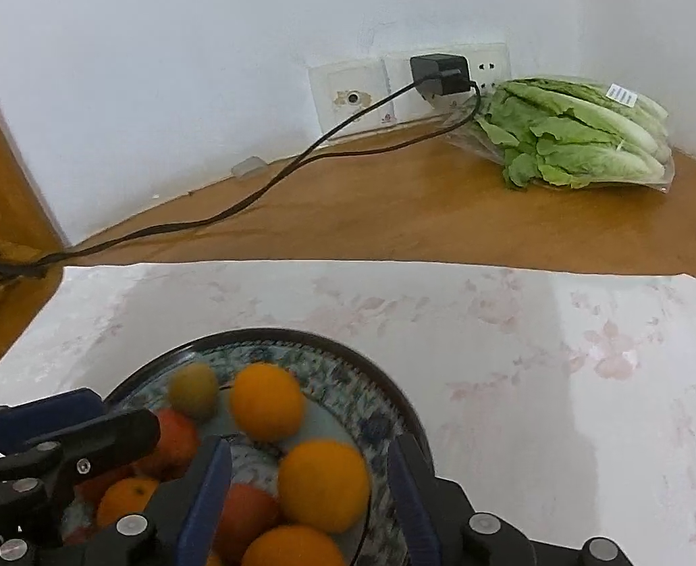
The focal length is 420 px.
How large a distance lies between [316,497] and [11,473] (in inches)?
3.85

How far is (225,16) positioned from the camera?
0.356 metres

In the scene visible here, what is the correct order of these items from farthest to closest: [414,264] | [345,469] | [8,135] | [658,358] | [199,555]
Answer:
1. [8,135]
2. [414,264]
3. [658,358]
4. [345,469]
5. [199,555]

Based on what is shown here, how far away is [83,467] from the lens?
0.329 ft

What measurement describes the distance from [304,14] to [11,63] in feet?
1.035

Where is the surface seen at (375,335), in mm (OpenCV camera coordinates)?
(15, 28, 222)

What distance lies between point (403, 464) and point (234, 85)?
422 mm

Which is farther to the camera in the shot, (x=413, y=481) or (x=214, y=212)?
(x=214, y=212)

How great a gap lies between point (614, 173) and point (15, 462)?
414 millimetres

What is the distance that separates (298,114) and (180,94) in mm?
132

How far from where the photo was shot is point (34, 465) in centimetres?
8.1

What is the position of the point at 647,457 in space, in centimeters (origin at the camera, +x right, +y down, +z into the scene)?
(13.5, 7.0, 13.7)

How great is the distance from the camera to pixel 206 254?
1.075ft

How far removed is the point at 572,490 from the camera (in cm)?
13.7

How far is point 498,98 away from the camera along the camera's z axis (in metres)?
0.361

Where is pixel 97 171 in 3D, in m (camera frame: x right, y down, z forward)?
(-0.272, -0.133, 0.392)

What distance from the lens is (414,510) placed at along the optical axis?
83mm

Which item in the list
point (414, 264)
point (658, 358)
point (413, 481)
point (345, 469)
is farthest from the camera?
point (414, 264)

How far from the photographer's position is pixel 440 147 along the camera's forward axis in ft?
1.364

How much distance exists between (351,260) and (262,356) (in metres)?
0.108

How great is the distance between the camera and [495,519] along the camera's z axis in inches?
2.91

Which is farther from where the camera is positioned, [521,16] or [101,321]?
[521,16]

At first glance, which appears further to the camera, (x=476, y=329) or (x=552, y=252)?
(x=552, y=252)
